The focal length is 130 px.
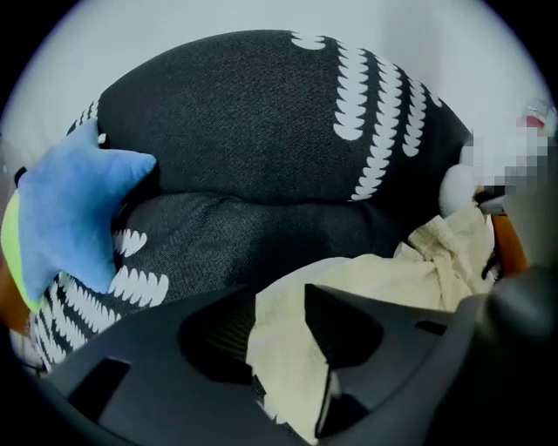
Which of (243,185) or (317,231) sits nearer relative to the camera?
(317,231)

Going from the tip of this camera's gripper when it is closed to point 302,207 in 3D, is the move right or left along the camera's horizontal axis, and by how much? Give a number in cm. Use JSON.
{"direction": "right", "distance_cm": 2.4}

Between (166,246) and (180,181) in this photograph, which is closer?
(166,246)

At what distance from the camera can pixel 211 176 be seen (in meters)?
0.190

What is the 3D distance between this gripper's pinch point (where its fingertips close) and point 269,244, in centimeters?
5.3

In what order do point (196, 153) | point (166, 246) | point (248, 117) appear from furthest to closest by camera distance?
point (196, 153) > point (248, 117) > point (166, 246)

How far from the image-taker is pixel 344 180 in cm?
20.1

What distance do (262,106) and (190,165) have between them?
0.452 feet

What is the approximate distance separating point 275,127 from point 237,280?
0.190m

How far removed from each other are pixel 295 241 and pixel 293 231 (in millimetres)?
15

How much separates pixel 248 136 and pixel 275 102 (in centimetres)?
5.6

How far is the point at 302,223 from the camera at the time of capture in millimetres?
175

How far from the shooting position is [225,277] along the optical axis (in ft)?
0.386

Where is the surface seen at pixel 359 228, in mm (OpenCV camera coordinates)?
(116, 10, 177)

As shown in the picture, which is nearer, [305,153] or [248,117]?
[248,117]

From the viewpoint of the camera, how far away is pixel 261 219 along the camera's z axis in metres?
0.171

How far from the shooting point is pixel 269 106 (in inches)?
5.37

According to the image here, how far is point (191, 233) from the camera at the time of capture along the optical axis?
13.7cm

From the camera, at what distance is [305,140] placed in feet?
0.538

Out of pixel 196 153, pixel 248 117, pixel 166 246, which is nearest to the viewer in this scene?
pixel 166 246

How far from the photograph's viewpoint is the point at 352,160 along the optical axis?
0.589ft

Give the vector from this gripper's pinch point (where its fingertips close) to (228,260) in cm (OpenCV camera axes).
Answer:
(-6.1, -1.3, 1.8)

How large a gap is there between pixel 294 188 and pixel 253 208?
76 millimetres

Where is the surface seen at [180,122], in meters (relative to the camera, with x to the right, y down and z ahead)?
(-0.141, -0.143, 0.134)

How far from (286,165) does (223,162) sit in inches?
3.70

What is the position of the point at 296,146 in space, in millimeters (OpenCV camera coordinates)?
(23, -106, 169)
